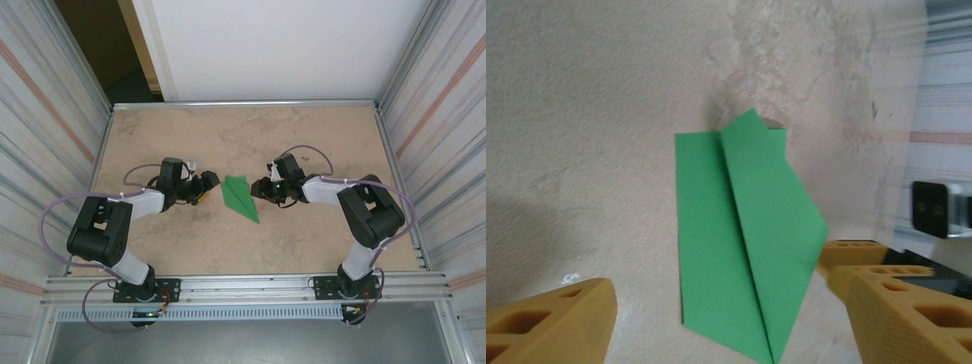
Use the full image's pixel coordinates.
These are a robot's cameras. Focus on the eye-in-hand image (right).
How deep is the narrow green dart at pixel (748, 243) relative to the fingertips, in the gripper's pointing direction, in millimetres?
74
Where is the narrow green dart at pixel (748, 243) left-right relative to the gripper fingers, and how far, in millimetres?
right: 12
